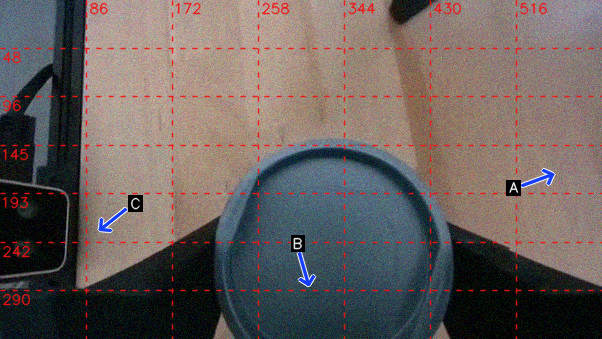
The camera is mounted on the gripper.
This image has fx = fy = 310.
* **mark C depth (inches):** 6.7
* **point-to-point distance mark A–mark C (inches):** 9.9
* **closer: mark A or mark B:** mark B
